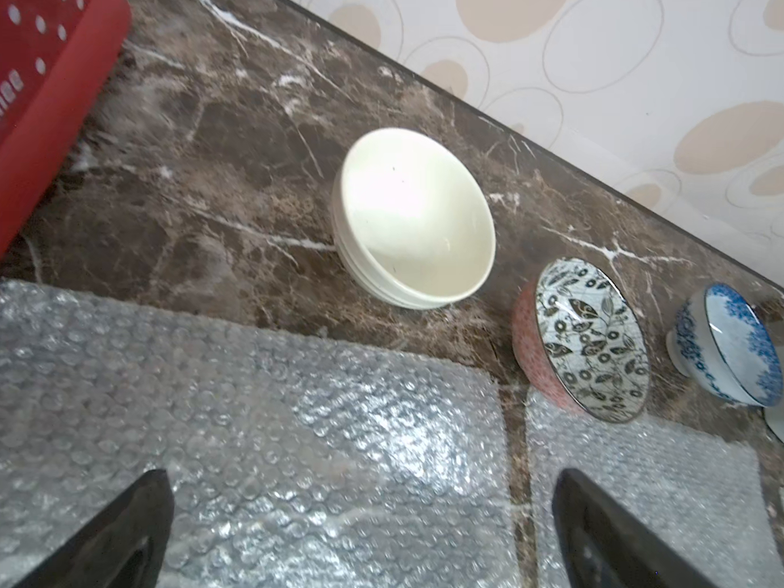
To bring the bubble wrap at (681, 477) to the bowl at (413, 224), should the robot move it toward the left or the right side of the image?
left
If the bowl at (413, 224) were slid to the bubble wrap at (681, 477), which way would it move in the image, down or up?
down
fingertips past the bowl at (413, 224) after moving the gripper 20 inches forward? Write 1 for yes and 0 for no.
1
